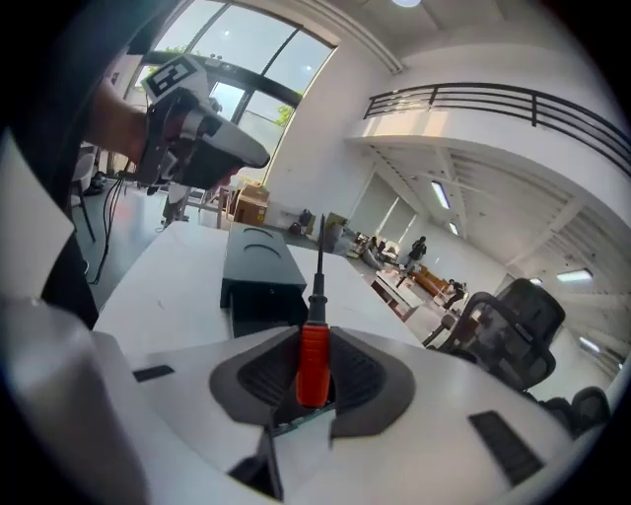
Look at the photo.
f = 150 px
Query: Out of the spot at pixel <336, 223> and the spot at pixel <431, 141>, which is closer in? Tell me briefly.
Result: It looks like the spot at pixel <431, 141> is nearer.
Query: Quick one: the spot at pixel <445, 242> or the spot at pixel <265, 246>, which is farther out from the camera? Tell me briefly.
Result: The spot at pixel <445, 242>, it's more distant.
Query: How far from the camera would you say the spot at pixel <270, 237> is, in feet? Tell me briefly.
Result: Its depth is about 1.4ft.
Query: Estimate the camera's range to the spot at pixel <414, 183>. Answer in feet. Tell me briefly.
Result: Roughly 12.0ft.
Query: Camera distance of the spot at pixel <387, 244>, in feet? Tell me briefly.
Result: Roughly 18.6ft.
